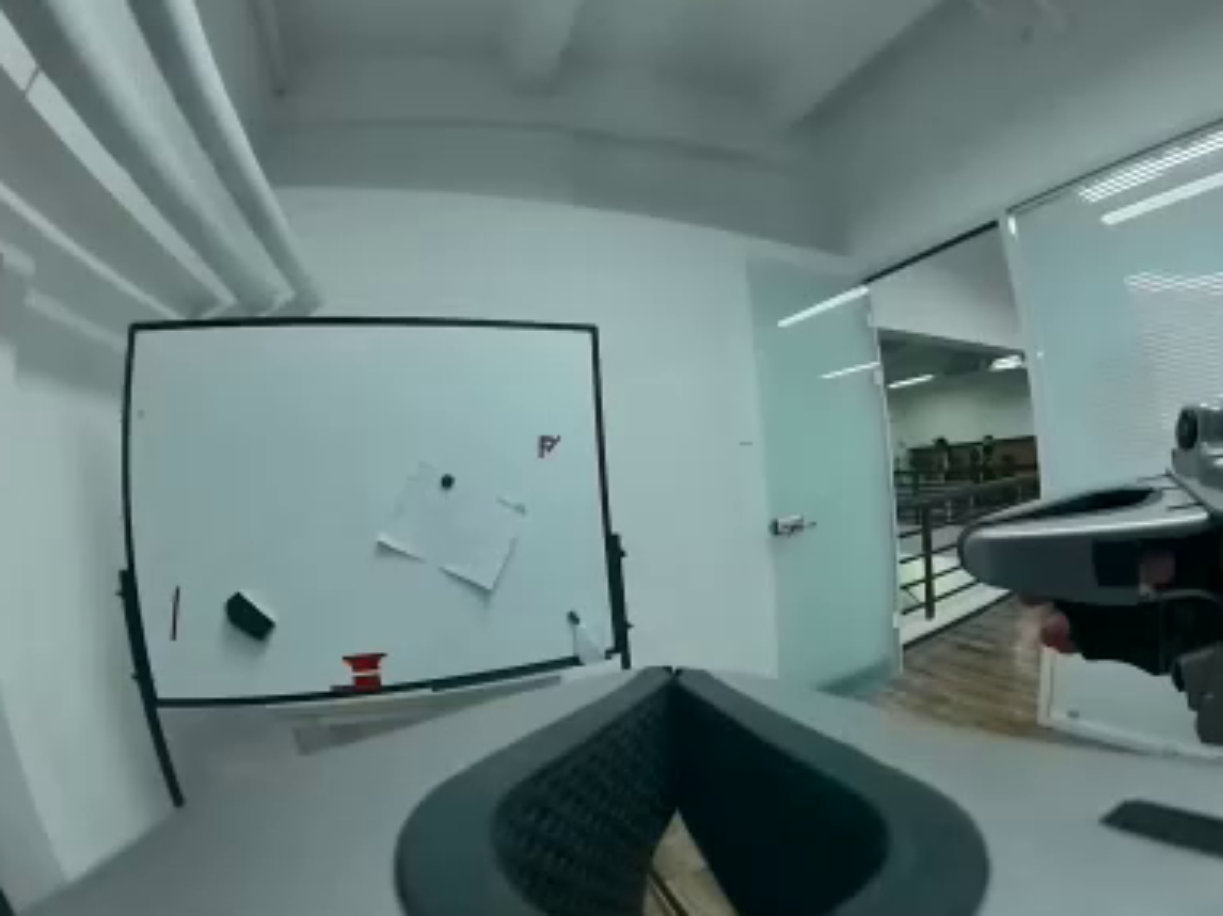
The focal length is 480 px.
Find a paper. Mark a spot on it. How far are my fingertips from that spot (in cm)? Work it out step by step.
Where the fingertips would meet: pixel (704, 659), depth ≈ 11.0 cm
Paper: pixel (453, 526), depth ≈ 108.2 cm
Forward = object depth − fingertip depth = 108.2 − 11.0 = 97.2 cm
Right of the fingertips ≈ -52.8 cm
Down from the fingertips ≈ 16.0 cm
Distance = √(forward² + right² + down²) = √(97.2² + (-52.8)² + 16.0²) = 111.8 cm
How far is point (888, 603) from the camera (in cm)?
257.0
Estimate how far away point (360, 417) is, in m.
1.000
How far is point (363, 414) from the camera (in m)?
1.004
